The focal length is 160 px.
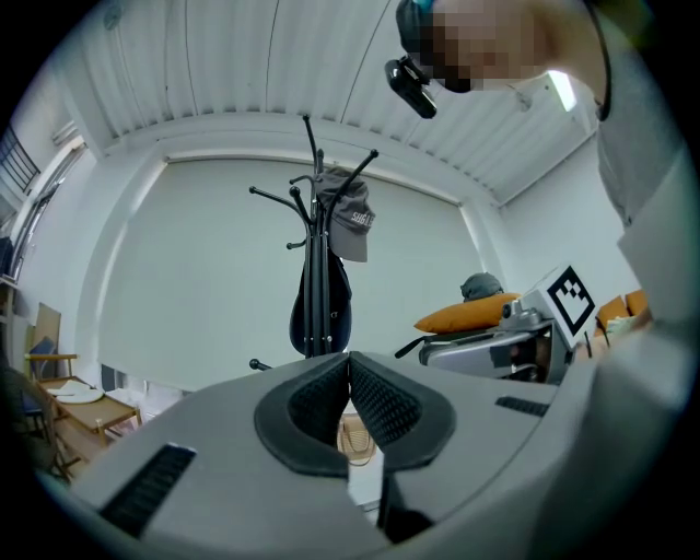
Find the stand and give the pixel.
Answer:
(318, 286)

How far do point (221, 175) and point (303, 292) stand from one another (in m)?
1.490

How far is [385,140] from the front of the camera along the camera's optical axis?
142.9 centimetres

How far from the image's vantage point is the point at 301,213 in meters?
0.332

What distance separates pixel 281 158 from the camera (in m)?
1.249

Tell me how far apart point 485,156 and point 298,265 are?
8.662 ft

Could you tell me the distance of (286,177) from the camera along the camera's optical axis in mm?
1225

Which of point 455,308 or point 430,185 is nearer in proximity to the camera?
point 455,308

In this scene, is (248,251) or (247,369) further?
(248,251)

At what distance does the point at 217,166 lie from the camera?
107.2cm

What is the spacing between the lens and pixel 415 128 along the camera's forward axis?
1.326 m

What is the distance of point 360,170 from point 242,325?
93.0 centimetres

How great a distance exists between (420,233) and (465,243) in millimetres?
736

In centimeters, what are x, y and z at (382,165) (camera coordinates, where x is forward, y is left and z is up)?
(150.9, -34.1, 115.3)

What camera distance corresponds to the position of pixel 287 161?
1288 mm

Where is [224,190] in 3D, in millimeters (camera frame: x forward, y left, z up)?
(1025, 975, 672)

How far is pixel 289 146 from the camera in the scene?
121.2 cm
